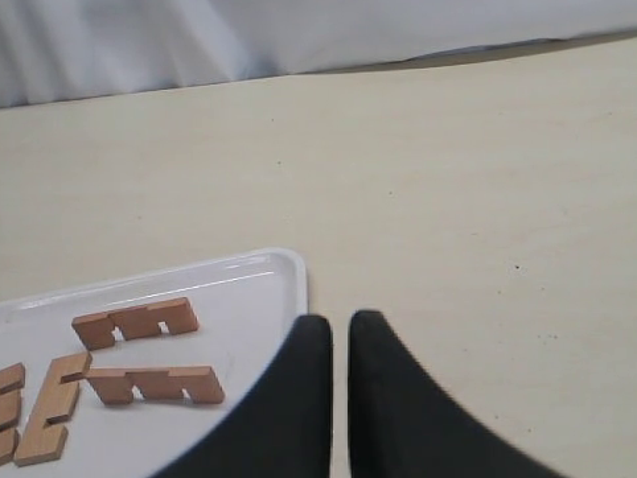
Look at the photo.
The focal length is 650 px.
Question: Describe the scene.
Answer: A white tray holding several notched brown pieces sits at the lower left of a light wood-toned tabletop. Two dark gripper fingers reach in from the bottom, and pale fabric hangs behind the table. The rest of the tabletop is mostly empty.

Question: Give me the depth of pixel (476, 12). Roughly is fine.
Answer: Roughly 625 mm.

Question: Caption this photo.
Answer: Notched brown pieces in a white tray on a pale wooden table, seen past a dark gripper.

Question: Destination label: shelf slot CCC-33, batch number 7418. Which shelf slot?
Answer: Slot CCC-33

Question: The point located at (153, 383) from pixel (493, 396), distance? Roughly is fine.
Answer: Roughly 180 mm.

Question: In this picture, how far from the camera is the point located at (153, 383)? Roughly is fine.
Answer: Roughly 361 mm.

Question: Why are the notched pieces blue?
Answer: The notched pieces aren't blue; they are brown.

